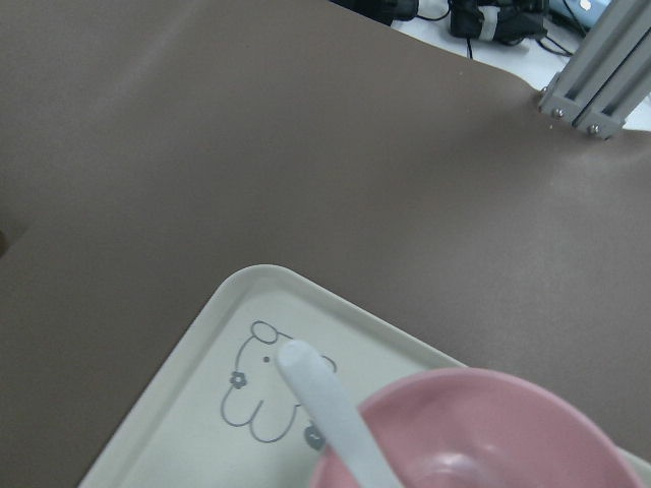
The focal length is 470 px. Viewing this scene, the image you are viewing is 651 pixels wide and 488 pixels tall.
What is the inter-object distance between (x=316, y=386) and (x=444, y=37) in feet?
1.81

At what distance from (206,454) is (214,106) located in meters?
0.26

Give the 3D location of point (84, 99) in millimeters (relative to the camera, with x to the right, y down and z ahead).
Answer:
(-192, -118, 376)

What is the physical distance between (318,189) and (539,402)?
0.685ft

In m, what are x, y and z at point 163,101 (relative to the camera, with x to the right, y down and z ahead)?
(-0.132, -0.118, 0.383)

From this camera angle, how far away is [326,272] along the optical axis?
1.071ft

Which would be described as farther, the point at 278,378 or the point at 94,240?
the point at 94,240

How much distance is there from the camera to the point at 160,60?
403 mm

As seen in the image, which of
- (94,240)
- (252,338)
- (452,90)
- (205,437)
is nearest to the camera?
(205,437)

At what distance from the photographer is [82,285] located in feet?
1.00

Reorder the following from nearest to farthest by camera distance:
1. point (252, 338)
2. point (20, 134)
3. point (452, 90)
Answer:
point (252, 338) < point (20, 134) < point (452, 90)

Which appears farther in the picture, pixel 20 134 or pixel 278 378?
pixel 20 134

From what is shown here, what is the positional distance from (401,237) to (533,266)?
0.10 m

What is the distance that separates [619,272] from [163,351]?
327mm

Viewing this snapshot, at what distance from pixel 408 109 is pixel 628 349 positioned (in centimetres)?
24.7

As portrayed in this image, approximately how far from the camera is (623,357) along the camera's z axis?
319mm

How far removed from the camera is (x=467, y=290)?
1.087 ft

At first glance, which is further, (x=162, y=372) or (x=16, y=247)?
(x=16, y=247)

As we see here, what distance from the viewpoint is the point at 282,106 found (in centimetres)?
39.4

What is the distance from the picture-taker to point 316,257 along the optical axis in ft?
1.09

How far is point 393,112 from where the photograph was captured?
40.3cm

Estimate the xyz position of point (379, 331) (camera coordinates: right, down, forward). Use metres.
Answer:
(0.035, 0.055, 0.304)

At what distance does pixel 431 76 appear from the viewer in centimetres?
42.8
